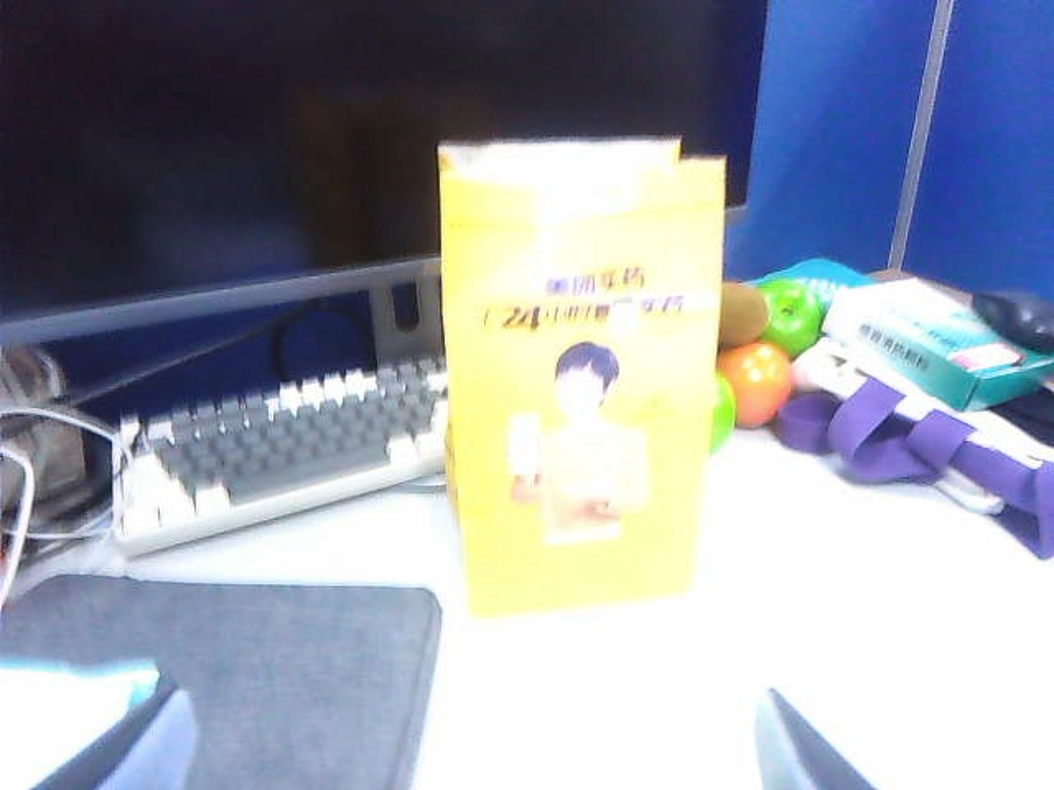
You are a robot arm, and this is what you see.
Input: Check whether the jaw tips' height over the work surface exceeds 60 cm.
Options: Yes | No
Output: No
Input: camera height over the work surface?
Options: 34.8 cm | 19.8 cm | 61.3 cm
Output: 34.8 cm
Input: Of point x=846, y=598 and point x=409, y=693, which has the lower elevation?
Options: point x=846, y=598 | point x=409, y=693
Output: point x=846, y=598
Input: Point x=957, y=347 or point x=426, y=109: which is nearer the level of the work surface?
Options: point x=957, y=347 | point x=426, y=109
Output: point x=957, y=347
